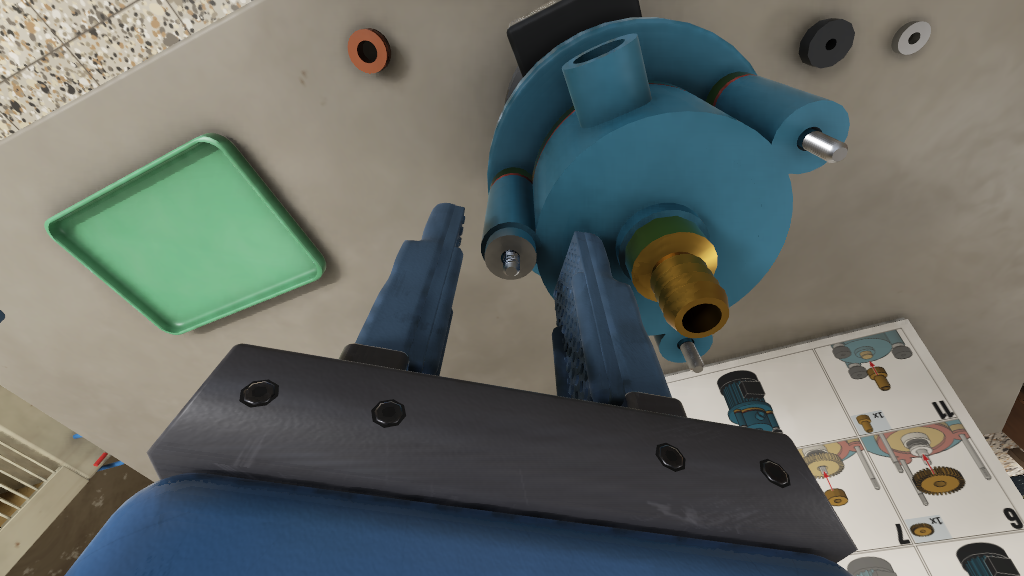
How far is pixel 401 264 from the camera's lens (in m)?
0.106

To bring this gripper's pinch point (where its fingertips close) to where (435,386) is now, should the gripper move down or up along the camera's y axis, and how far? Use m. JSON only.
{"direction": "down", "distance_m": 0.029}

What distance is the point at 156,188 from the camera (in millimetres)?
347

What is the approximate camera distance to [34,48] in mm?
999

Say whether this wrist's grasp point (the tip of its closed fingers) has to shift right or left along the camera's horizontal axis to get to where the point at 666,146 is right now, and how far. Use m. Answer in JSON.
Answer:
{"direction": "right", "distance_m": 0.050}

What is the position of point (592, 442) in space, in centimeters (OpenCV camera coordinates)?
(1.2, 2.4, 6.3)

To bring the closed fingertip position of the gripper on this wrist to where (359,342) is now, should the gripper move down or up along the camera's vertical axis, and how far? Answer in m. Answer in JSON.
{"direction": "down", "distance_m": 0.024}

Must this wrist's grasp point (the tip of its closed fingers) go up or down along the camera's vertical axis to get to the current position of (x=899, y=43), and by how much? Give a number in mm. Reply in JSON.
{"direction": "up", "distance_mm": 150}

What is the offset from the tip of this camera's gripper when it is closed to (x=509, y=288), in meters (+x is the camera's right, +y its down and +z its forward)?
(-0.003, 0.014, 0.252)

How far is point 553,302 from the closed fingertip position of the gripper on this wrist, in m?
0.266

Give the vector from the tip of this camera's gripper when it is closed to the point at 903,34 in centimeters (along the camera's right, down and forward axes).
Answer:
(25.8, -15.4, 12.2)

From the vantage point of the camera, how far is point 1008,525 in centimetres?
33.8

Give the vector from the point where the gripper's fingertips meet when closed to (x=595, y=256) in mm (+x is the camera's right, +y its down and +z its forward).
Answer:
(27, 3, -20)

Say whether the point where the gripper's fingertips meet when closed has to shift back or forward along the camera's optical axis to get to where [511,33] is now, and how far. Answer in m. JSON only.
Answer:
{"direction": "forward", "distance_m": 0.040}

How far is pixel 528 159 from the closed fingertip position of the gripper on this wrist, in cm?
6.5

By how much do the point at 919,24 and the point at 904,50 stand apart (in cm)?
1.5

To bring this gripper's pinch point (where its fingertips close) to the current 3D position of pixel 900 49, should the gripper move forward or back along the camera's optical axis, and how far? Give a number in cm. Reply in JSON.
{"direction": "forward", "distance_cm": 12.7}

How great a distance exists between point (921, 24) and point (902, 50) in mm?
15

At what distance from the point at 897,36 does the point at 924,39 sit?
0.017 metres

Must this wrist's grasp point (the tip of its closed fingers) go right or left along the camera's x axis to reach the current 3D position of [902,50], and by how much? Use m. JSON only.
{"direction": "right", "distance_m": 0.262}
